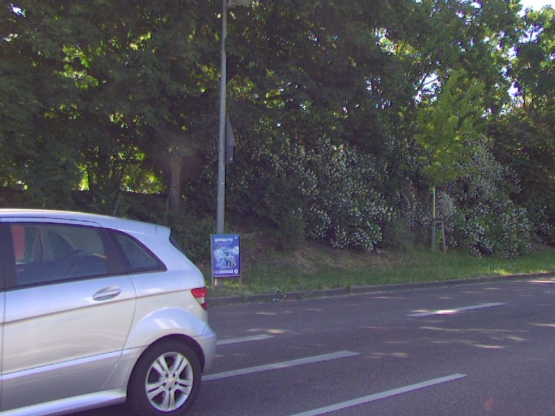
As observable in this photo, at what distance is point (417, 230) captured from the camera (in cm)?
2515

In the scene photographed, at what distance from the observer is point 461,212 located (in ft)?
77.5

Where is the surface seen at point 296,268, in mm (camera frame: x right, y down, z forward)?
(488, 1602, 17351)

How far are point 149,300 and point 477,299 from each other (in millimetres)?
10194

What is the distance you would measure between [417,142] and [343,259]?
9053mm

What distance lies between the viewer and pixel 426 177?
25.7 metres

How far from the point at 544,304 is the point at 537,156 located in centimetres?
2177

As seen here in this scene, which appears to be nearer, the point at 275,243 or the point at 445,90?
the point at 275,243

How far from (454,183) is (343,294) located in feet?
46.3

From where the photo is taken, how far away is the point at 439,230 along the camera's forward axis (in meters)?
23.6

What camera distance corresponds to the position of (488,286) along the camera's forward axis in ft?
54.5

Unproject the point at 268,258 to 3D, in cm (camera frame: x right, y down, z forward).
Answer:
(-25, 134, 1742)

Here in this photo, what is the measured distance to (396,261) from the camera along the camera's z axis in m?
20.7

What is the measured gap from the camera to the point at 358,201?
802 inches

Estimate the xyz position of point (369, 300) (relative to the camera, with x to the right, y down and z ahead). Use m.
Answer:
(1.87, 1.83, 13.18)

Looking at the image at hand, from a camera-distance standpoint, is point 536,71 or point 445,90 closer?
point 445,90

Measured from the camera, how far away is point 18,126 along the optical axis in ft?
40.5

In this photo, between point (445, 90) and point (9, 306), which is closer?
point (9, 306)

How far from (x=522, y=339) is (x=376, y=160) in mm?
14774

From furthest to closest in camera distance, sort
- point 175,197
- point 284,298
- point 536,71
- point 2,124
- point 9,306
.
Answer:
point 536,71
point 175,197
point 284,298
point 2,124
point 9,306

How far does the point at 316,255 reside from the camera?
1895 cm

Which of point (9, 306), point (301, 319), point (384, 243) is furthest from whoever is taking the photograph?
point (384, 243)

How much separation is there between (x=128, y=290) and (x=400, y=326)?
6025 mm
